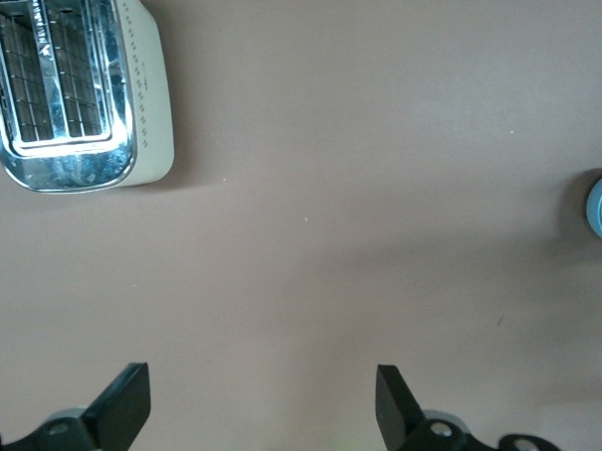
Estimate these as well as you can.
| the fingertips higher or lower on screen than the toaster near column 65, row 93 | Lower |
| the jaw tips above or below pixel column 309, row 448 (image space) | Above |
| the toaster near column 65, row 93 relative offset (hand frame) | Left by 9.0 in / up by 7.9 in / forward by 10.4 in |
